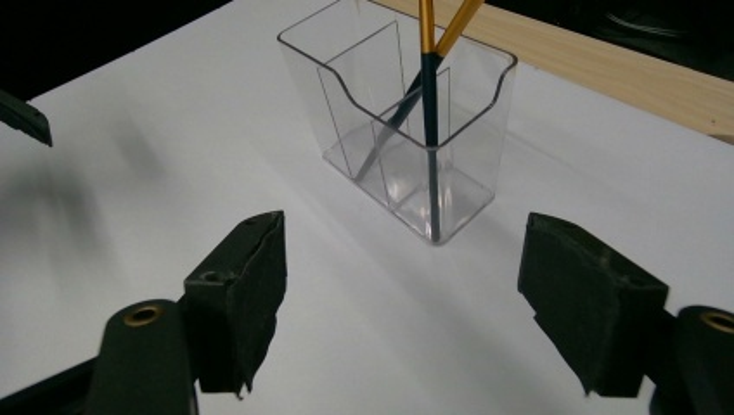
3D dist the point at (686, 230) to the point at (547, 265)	7.4 in
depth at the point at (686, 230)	8.4 in
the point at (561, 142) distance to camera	10.6 in
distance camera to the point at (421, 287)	8.6 in
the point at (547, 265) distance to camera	3.4 in
